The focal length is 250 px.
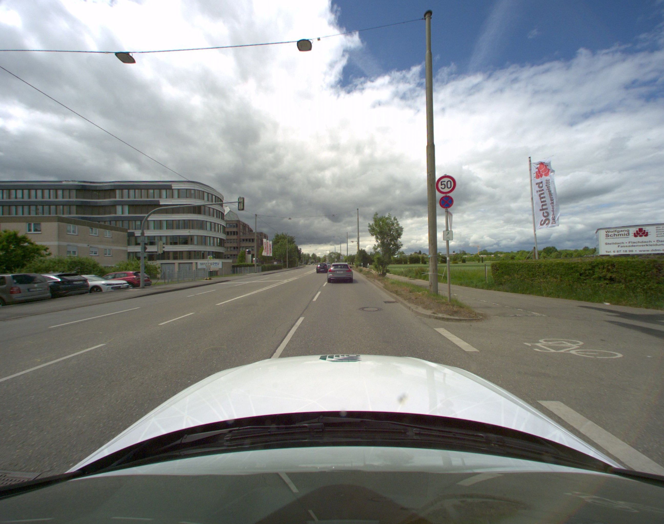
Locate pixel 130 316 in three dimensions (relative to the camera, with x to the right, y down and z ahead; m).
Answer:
(-6.65, 1.80, 8.02)

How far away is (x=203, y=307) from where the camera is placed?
892cm

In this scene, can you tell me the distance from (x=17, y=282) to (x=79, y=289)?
310cm

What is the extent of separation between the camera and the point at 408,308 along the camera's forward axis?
7859 mm

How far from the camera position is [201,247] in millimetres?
56659

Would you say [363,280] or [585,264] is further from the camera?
[363,280]

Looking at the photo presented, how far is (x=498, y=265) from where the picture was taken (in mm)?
16123

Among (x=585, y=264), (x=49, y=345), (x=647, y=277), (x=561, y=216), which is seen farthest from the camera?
(x=561, y=216)

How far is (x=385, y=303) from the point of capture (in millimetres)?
8972

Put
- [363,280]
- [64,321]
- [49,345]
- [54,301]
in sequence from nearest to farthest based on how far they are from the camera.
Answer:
[49,345] < [64,321] < [54,301] < [363,280]

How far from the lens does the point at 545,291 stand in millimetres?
12422

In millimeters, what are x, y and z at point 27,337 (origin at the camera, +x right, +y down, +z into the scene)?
(-7323, 1796, 5876)

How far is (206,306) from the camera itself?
9.19 metres

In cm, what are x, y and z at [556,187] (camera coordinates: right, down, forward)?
(1207, -395, 1366)

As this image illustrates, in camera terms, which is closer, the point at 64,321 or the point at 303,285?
the point at 64,321

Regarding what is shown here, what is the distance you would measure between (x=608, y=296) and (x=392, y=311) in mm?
9255

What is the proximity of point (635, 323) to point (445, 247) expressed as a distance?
16.3ft

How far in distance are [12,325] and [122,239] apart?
144ft

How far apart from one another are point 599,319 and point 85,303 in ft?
65.2

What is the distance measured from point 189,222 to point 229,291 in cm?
4946

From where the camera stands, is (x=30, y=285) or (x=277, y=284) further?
(x=277, y=284)

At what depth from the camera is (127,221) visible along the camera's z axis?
2159 inches

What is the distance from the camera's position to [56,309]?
33.4 feet
